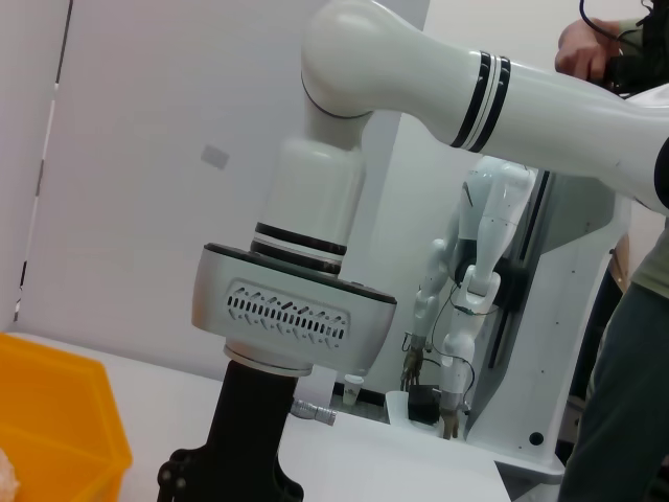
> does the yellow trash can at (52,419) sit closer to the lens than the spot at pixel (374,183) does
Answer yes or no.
Yes
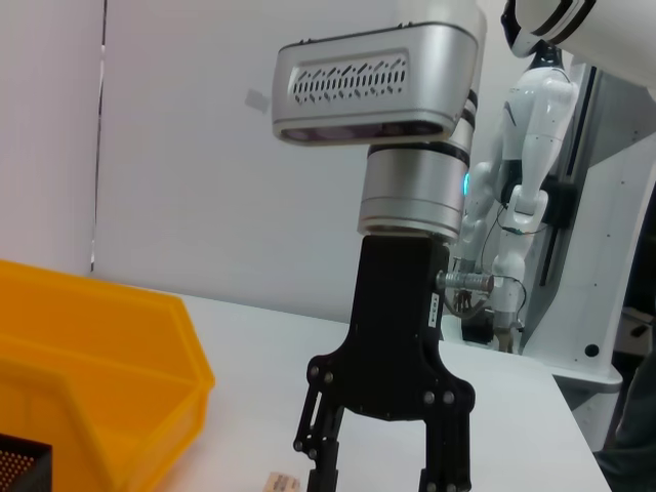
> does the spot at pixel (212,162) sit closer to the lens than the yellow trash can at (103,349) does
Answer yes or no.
No
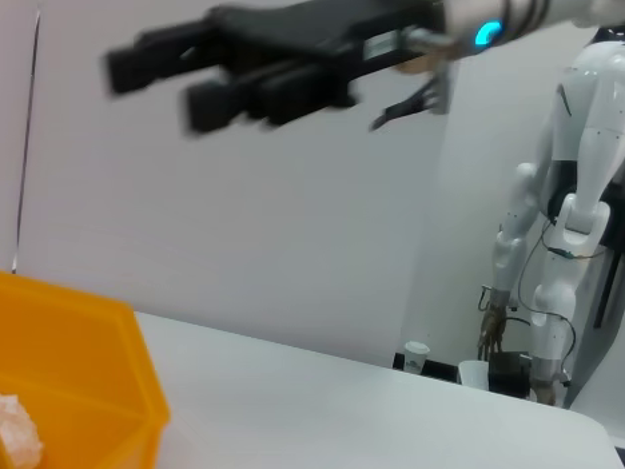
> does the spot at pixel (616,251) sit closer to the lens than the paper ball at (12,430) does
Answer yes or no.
No
